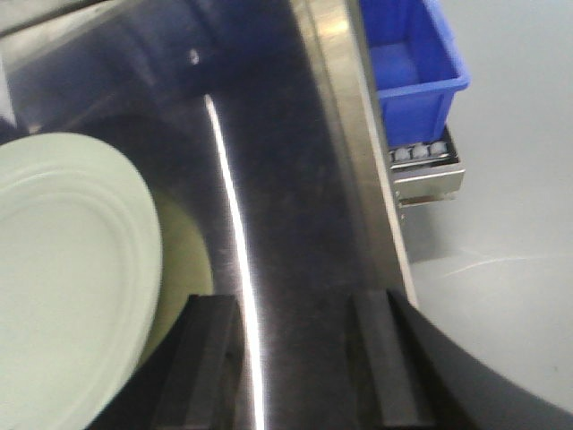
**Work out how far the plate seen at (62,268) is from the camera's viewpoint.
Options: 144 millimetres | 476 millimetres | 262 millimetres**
262 millimetres

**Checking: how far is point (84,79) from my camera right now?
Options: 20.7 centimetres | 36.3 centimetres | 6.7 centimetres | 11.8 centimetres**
36.3 centimetres

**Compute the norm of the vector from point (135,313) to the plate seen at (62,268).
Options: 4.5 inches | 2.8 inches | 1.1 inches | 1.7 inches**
2.8 inches

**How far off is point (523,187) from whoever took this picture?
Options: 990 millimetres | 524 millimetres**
990 millimetres

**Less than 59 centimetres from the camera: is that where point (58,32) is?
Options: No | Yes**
Yes

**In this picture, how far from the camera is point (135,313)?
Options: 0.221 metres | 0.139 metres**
0.221 metres

